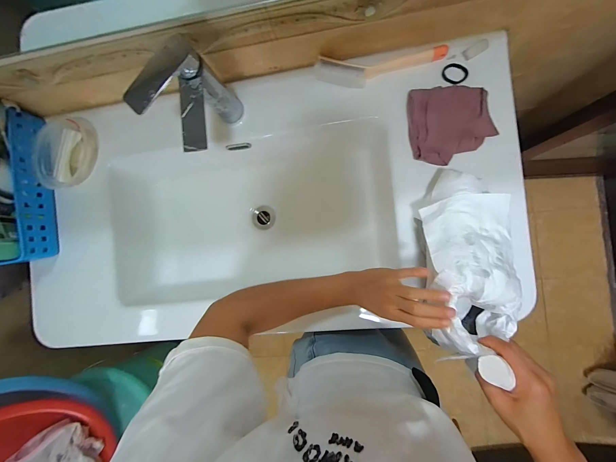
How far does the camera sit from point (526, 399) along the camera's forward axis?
0.30m

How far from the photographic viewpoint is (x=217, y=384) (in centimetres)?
25.0

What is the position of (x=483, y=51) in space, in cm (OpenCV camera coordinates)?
(30.4, -31.1, 45.4)

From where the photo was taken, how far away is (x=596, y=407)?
3.827 feet

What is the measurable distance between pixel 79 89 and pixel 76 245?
1.062 feet

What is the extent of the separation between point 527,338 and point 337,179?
47.61 inches

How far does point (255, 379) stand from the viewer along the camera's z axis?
27.8cm

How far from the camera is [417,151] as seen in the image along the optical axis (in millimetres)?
465

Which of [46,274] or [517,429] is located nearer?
[517,429]

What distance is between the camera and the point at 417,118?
465 mm

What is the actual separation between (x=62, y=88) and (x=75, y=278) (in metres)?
0.39

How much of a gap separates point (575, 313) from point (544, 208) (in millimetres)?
482

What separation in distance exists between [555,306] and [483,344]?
121.6 cm

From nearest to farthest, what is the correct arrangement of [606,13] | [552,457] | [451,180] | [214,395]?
[214,395] < [552,457] < [451,180] < [606,13]

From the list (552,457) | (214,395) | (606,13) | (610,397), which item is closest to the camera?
(214,395)

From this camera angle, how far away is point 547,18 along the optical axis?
46.1 cm

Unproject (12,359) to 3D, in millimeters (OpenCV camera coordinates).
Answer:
(-754, 328, 669)

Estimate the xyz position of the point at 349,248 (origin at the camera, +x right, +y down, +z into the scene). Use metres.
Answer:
(0.099, 0.043, 0.627)

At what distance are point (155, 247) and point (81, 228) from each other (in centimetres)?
14.9

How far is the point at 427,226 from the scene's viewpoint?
0.40m

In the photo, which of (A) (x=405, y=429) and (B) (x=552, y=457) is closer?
(A) (x=405, y=429)

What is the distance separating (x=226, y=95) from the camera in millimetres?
460

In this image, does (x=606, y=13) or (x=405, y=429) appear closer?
(x=405, y=429)
